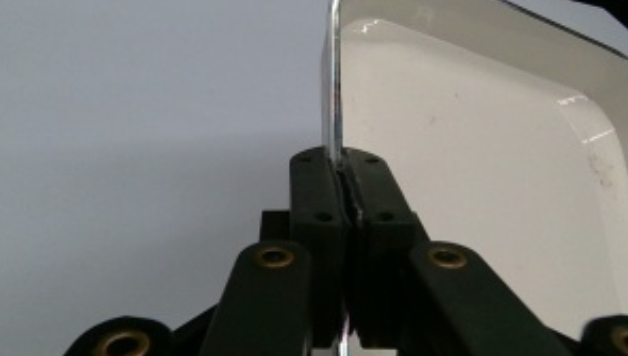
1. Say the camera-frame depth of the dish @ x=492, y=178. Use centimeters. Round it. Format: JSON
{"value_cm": 19}
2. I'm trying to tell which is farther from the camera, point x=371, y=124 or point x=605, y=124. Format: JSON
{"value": "point x=605, y=124"}
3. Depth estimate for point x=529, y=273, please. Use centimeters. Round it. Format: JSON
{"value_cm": 18}
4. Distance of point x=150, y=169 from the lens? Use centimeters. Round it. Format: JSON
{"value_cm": 22}
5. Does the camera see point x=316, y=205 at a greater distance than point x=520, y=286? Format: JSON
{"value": false}
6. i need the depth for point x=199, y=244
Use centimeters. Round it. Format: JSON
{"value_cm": 20}
